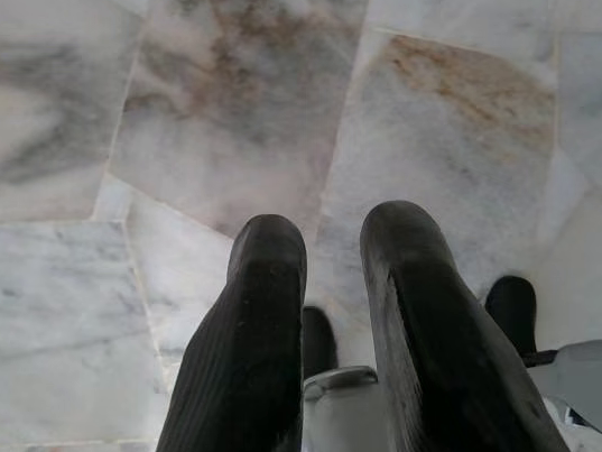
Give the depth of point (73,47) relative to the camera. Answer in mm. Maybe 649 millimeters.
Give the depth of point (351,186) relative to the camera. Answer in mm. Maybe 654 millimeters.
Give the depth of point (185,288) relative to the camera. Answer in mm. Maybe 649 millimeters.
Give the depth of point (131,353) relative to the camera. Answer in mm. Maybe 646 millimeters.
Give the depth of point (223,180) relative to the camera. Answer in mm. Maybe 651 millimeters.
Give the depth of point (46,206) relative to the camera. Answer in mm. Maybe 645 millimeters.
